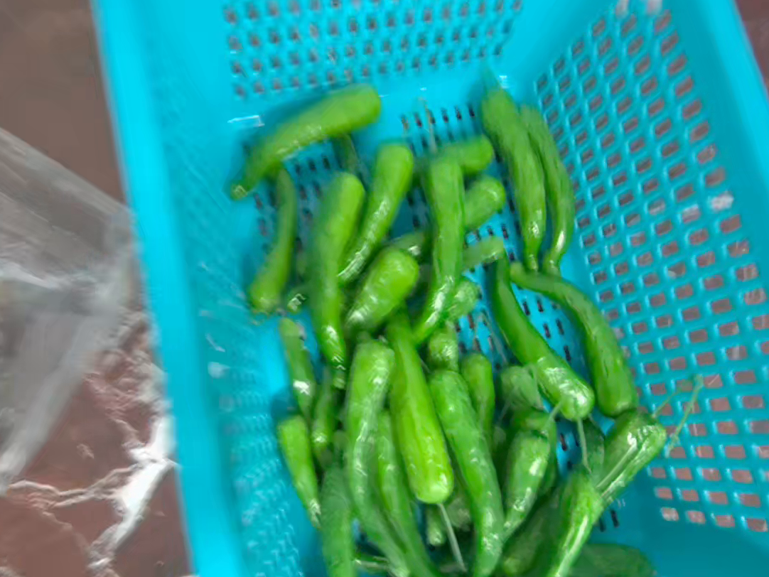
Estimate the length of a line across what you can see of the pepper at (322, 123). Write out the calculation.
Real span ≈ 9.3 cm
Opposite edges: (241, 171), (377, 92)
Span in pixels = √((377 - 241)² + (171 - 92)²) = 157 px
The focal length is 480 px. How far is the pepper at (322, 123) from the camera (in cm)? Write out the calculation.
Depth = focal length × real span / span in pixels = 480 × 9.3 / 157 = 28.4 cm
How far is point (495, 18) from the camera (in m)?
0.281
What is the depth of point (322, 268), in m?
0.255
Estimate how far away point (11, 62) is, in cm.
28.3
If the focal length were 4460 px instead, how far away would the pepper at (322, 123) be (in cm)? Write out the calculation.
Depth = focal length × real span / span in pixels = 4460 × 9.3 / 157 = 264.2 cm
